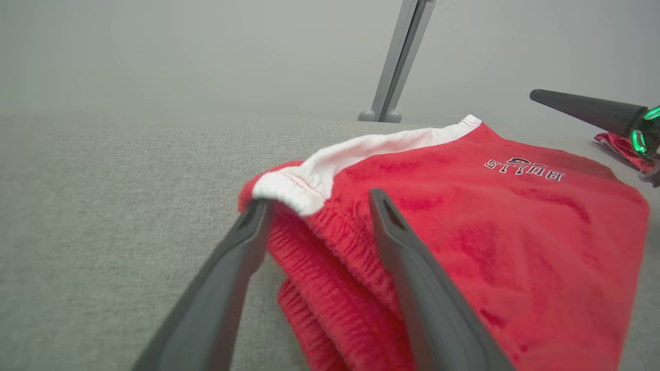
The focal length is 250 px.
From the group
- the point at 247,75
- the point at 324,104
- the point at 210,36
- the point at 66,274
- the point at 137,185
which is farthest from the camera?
the point at 324,104

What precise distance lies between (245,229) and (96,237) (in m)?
0.11

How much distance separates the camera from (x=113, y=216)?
14.4 centimetres

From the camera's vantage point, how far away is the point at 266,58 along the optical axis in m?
0.47

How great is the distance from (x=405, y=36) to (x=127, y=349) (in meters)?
0.57

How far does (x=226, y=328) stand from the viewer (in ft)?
0.20

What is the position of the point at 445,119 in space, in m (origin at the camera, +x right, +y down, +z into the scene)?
(0.294, -0.150, 0.642)

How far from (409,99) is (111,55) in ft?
1.95

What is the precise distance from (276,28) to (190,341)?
1.623 feet

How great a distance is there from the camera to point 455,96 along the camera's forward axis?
600 millimetres

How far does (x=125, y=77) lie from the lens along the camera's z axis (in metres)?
0.45

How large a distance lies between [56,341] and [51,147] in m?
0.16

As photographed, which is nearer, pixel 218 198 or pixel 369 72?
pixel 218 198

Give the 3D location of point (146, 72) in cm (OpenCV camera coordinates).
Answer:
(-34.1, -19.7, 45.4)

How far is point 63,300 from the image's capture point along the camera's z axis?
108 mm

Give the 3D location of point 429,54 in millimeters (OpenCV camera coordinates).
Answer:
(205, -259, 520)

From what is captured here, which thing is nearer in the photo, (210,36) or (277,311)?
(277,311)

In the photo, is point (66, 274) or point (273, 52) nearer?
point (66, 274)

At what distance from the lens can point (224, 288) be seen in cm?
6.4

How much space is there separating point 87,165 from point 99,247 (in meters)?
0.08

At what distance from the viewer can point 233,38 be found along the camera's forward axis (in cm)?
44.0

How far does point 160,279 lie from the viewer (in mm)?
122

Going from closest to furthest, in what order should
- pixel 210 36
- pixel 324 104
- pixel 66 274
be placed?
pixel 66 274, pixel 210 36, pixel 324 104
